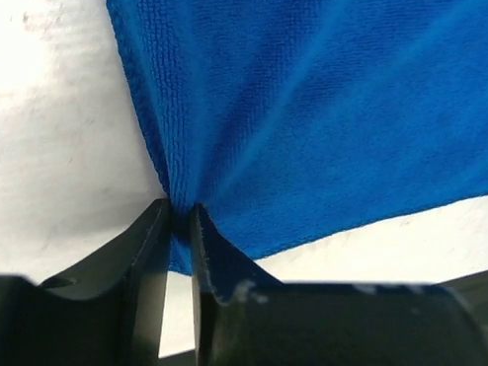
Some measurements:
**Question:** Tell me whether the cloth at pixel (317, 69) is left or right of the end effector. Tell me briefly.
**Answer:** Relative to the end effector, the cloth at pixel (317, 69) falls on the right.

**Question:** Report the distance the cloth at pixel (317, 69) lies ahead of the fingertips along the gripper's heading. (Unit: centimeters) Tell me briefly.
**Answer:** The gripper's remaining advance to be level with the cloth at pixel (317, 69) is 2 centimeters.

